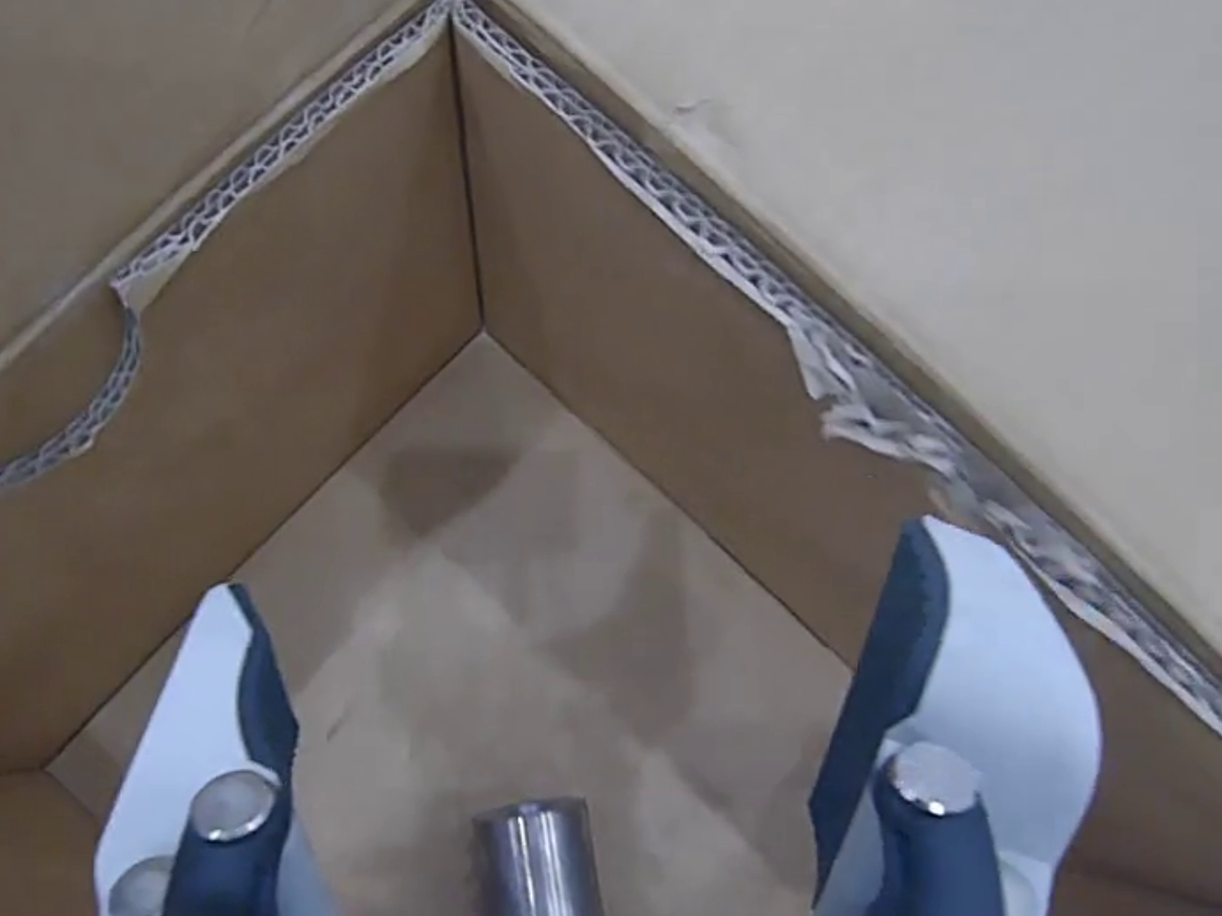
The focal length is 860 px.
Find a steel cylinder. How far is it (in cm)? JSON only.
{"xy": [542, 893], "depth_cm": 25.5}
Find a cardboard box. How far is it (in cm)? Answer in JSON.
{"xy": [299, 398], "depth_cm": 24.4}
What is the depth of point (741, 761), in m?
0.300
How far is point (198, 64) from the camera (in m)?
0.146
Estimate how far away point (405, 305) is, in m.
0.255
